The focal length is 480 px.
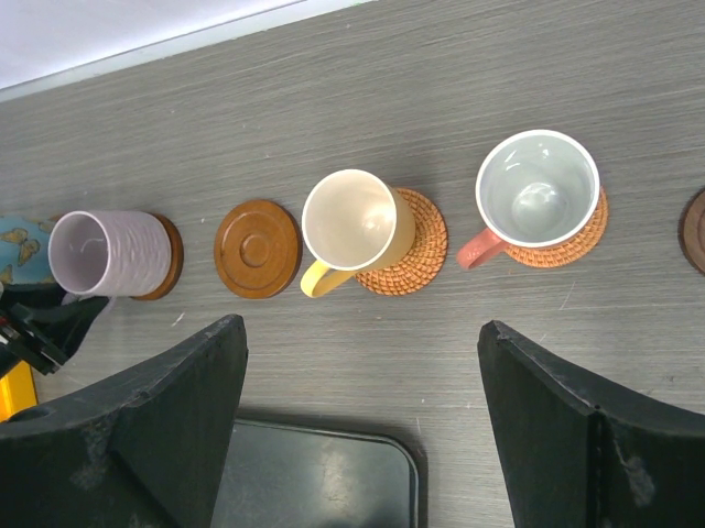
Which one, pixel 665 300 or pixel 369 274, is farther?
pixel 369 274

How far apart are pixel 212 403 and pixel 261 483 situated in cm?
46.3

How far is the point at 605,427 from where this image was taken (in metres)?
0.068

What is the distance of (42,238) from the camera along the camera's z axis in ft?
1.934

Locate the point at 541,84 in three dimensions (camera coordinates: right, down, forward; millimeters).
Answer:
(174, -165, 431)

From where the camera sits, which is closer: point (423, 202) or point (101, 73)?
point (423, 202)

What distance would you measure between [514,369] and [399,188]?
379 mm

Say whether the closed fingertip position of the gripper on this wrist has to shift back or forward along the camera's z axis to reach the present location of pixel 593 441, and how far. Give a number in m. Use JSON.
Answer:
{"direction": "back", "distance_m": 0.077}

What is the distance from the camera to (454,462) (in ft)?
1.462

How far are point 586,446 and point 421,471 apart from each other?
0.422 metres

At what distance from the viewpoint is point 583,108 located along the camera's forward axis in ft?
1.364

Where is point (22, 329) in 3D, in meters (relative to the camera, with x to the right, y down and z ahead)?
(-0.308, 0.061, 0.453)

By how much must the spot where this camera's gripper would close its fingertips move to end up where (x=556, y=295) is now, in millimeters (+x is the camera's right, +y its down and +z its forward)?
(180, 8, 268)

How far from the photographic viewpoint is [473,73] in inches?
17.97

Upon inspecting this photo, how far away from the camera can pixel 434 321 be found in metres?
0.460

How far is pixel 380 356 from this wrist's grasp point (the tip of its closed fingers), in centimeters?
34.0

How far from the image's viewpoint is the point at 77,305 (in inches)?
20.65

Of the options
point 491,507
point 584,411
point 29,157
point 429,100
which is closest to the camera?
point 584,411

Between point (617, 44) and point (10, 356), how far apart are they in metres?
0.629

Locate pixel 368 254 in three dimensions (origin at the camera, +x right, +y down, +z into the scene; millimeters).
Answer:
(16, -9, 453)

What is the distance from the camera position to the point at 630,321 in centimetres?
39.3

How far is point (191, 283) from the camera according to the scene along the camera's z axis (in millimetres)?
576

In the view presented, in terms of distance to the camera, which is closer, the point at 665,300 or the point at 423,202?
the point at 665,300

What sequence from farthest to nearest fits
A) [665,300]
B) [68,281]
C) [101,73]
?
[101,73] > [68,281] > [665,300]

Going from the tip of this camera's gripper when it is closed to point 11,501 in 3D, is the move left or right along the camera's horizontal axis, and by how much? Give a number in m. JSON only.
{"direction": "left", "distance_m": 0.042}

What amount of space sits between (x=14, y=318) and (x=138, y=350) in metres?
0.173

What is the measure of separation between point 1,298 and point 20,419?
48.5 centimetres
